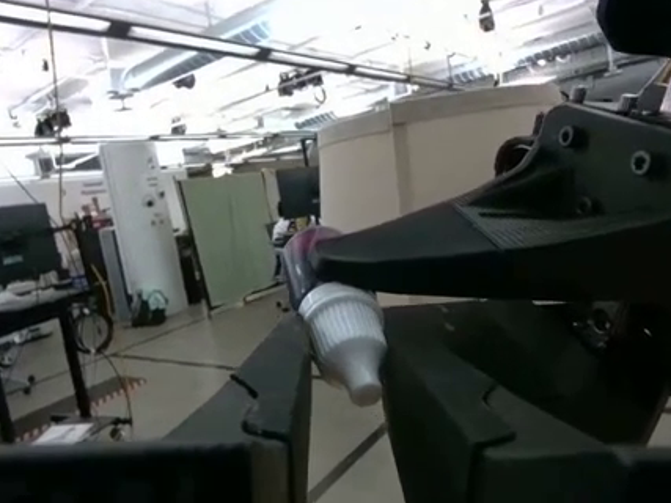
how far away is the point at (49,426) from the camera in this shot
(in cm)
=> Somewhere near 265.6 centimeters.
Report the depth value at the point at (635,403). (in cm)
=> Somewhere near 12.8 centimeters.
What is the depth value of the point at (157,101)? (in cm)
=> Roughly 521.8 centimeters from the viewpoint.
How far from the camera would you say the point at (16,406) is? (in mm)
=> It's 2998 millimeters away.
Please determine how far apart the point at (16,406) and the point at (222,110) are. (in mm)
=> 3570 millimeters or so.
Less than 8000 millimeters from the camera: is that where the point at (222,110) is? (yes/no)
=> yes
